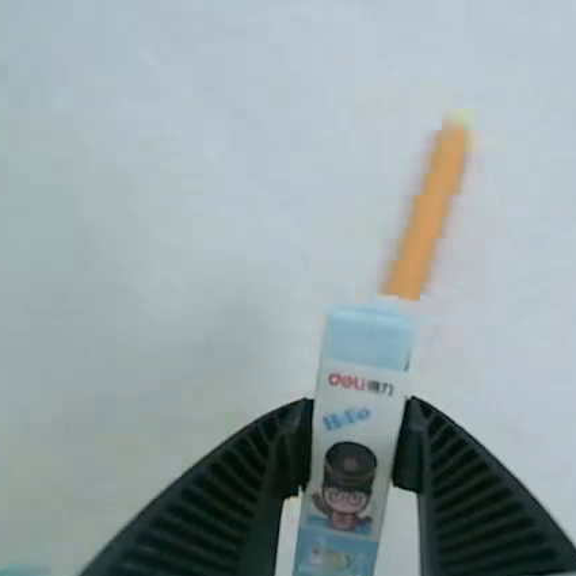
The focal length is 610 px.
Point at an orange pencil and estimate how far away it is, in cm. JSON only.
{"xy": [426, 203], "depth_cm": 19.3}
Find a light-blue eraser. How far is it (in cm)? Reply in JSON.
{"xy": [351, 460], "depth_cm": 13.0}
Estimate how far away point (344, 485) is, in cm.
13.2
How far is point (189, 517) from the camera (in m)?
0.095
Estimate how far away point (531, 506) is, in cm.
9.9
